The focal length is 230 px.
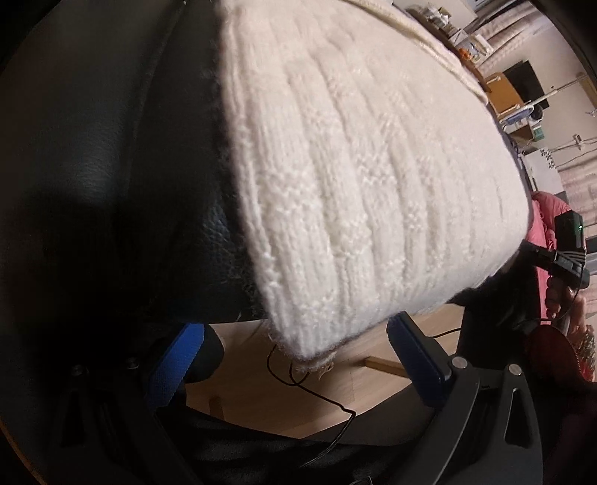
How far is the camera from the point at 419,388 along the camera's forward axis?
70 mm

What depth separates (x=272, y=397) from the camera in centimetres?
73.3

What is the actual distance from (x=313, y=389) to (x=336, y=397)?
134 mm

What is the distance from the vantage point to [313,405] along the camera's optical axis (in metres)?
0.79

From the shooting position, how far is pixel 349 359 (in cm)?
86.2

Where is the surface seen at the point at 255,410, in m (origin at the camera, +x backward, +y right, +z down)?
(-0.703, -0.149, 0.616)

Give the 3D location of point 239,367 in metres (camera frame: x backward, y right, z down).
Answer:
(-0.710, -0.190, 0.414)

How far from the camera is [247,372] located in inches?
28.25

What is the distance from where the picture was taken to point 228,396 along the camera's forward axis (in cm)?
67.9

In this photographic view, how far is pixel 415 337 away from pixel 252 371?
0.78 meters

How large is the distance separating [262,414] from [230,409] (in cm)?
12.9

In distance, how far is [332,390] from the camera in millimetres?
825

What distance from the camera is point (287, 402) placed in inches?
29.52

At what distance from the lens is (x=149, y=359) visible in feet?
0.21

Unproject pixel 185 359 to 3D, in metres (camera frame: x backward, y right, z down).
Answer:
(-0.083, -0.047, 0.048)
